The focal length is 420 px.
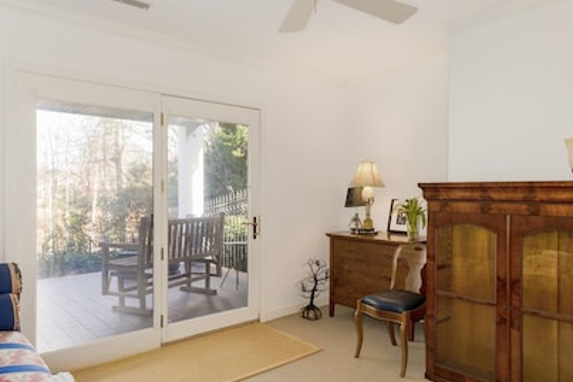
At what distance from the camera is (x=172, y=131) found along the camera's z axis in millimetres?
3774

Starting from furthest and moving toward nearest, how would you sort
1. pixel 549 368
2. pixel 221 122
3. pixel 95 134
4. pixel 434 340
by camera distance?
1. pixel 221 122
2. pixel 95 134
3. pixel 434 340
4. pixel 549 368

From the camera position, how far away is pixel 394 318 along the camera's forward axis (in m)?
2.94

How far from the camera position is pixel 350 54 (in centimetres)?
395

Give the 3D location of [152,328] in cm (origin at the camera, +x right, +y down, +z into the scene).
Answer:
(-110, 116, 361)

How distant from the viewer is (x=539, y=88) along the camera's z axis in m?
2.66

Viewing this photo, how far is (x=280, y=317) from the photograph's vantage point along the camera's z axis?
4331mm

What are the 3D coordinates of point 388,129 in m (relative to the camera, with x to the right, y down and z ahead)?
(1.10, -0.64, 4.39)

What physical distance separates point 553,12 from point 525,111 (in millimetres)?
641

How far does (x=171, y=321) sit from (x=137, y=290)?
409 mm

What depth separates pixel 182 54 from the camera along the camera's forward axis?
3802 millimetres

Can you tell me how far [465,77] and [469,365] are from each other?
208 cm

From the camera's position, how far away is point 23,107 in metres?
3.14

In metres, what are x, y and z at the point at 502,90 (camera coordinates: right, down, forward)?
(1.54, -0.72, 2.85)

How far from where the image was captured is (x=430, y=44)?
3.61 meters

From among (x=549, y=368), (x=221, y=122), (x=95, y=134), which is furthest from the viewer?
(x=221, y=122)

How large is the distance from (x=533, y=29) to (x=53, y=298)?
12.8 feet

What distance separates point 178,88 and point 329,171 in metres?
1.85

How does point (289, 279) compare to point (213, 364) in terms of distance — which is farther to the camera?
point (289, 279)

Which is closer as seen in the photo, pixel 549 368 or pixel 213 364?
pixel 549 368

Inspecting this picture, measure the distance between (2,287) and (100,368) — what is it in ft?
3.12

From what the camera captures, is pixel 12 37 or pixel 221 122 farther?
pixel 221 122

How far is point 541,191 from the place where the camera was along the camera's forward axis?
221cm
